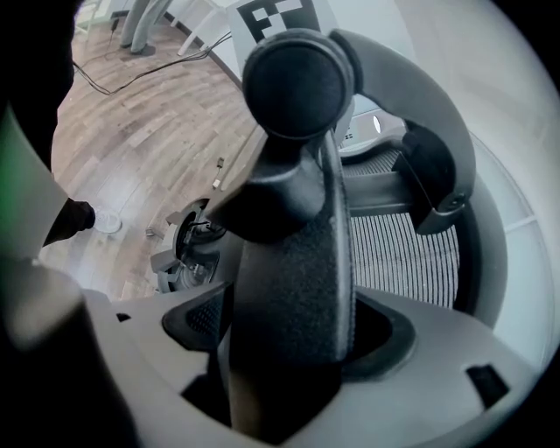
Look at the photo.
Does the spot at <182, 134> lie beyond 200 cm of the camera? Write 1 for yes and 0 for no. 0
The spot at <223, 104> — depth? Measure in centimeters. Maybe 109.7 cm.
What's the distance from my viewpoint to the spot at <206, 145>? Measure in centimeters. Maybe 95.8 cm.
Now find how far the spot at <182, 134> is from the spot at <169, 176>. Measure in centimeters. approx 38.7 cm
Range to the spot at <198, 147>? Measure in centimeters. Roughly 90.4 cm.
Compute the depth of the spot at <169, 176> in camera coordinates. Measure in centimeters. 73.1 cm or so.
